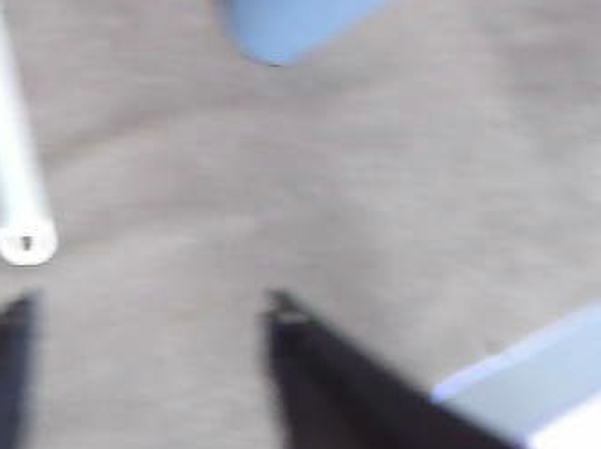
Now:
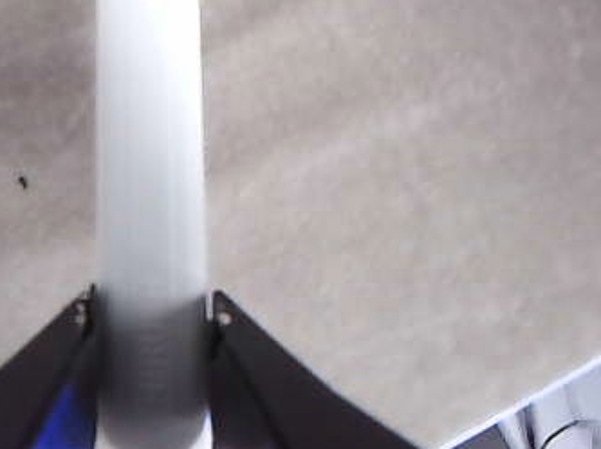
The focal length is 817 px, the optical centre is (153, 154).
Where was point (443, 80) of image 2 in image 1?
[252, 195]
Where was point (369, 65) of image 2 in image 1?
[200, 176]
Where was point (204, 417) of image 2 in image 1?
moved
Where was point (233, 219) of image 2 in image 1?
[93, 278]
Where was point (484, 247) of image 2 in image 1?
hidden
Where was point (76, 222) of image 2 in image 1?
out of view
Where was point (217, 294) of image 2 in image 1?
on the gripper
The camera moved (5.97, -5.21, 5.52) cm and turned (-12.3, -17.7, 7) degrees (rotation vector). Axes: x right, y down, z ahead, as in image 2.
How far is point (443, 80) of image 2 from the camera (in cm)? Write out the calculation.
Match in image 1: (252, 195)
Lens distortion: small
Without the rotation = (252, 195) rotated by (12.3, 17.7, -7) degrees = (525, -18)
Disparity in y = -18 - 80 = -98 px
Pixels from centre = -18 - 154 = -172 px
Depth = (focal length * move down - pixels from centre * move ahead) / disparity = (817 * (-5.21) - (-172) * 5.52) / (-98) = (-4256.57 - (-949.44)) / (-98) = -3307.13 / (-98) = 33.7 cm
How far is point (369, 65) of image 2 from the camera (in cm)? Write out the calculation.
Match in image 1: (200, 176)
Lens distortion: small
Without the rotation = (200, 176) rotated by (12.3, 17.7, -7) degrees = (462, -30)
Disparity in y = -30 - 65 = -95 px
Pixels from centre = -30 - 154 = -184 px
Depth = (focal length * move down - pixels from centre * move ahead) / disparity = (817 * (-5.21) - (-184) * 5.52) / (-95) = (-4256.57 - (-1015.68)) / (-95) = -3240.89 / (-95) = 34.1 cm
